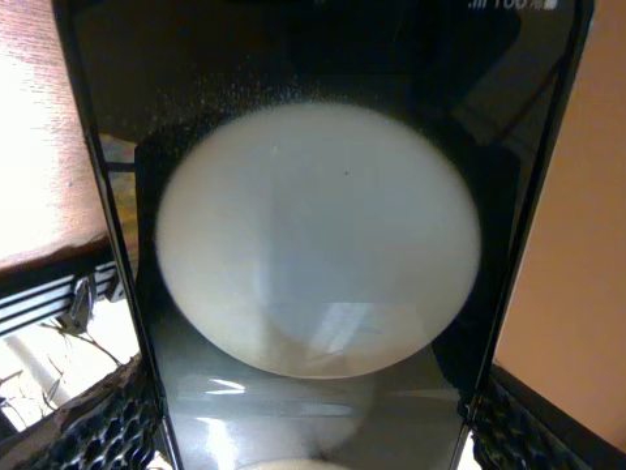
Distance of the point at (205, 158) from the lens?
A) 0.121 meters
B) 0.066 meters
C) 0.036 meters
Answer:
B) 0.066 meters
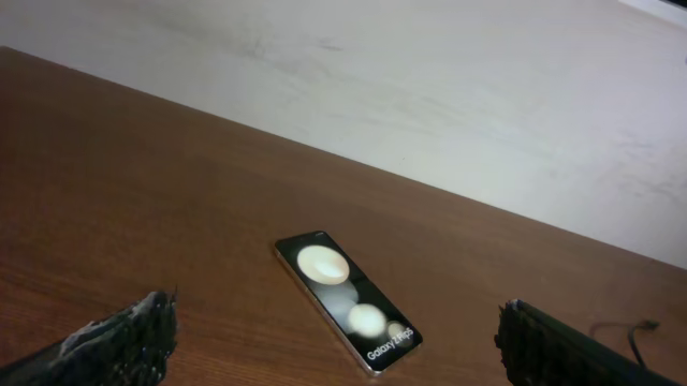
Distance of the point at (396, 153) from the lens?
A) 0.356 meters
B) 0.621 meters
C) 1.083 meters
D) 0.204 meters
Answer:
B) 0.621 meters
